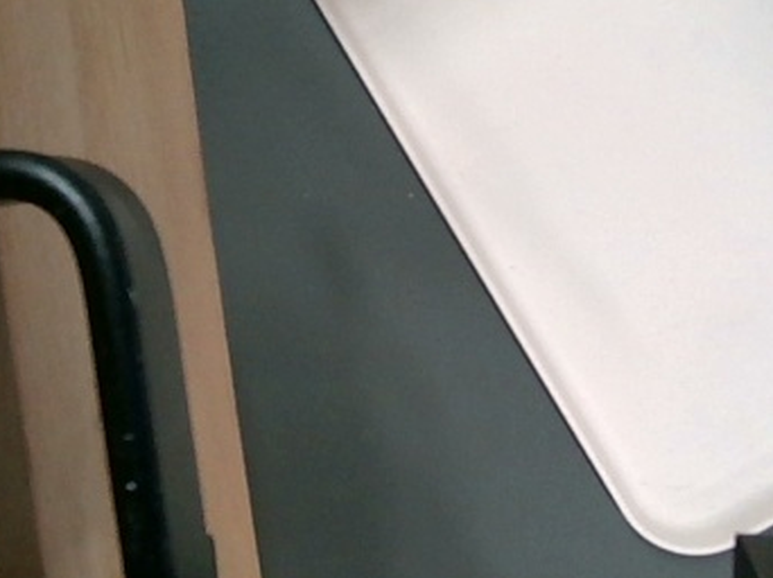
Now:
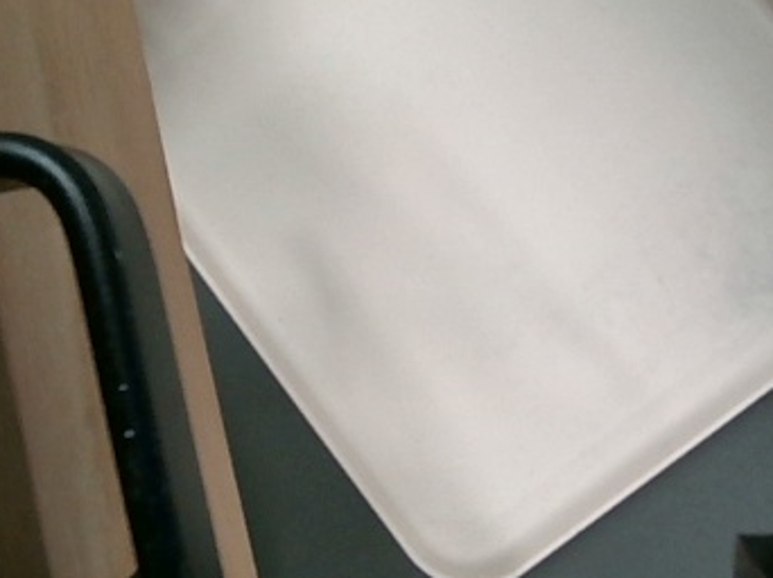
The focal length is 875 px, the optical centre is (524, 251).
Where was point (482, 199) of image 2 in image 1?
[734, 169]
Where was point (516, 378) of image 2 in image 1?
[747, 352]
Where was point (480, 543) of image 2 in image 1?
[691, 509]
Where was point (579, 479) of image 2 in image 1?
out of view
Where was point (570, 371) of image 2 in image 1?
out of view
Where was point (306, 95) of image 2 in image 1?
[564, 43]
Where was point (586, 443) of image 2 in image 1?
out of view
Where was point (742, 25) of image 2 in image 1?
out of view
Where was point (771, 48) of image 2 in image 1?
out of view
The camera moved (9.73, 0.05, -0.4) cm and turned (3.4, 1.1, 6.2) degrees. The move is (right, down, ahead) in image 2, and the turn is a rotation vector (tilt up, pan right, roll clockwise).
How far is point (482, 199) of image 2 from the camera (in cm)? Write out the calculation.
In image 1: (734, 169)
Lens distortion: small
With the camera's turn undone = (734, 169) rotated by (-3.4, -1.1, -6.2) degrees = (708, 200)
Shift in x = 708 − 482 = 226 px
Pixels from centre = 708 − 524 = 184 px
Depth = (focal length × move right − pixels from centre × move ahead) / shift = (875 × 9.73 − 184 × (-0.4)) / 226 = (8513.75 − (-73.6)) / 226 = 8587.35 / 226 = 38.0 cm
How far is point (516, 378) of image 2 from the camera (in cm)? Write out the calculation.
In image 1: (747, 352)
Lens distortion: small
With the camera's turn undone = (747, 352) rotated by (-3.4, -1.1, -6.2) degrees = (743, 380)
Shift in x = 743 − 516 = 227 px
Pixels from centre = 743 − 524 = 219 px
Depth = (focal length × move right − pixels from centre × move ahead) / shift = (875 × 9.73 − 219 × (-0.4)) / 227 = (8513.75 − (-87.6)) / 227 = 8601.35 / 227 = 37.9 cm
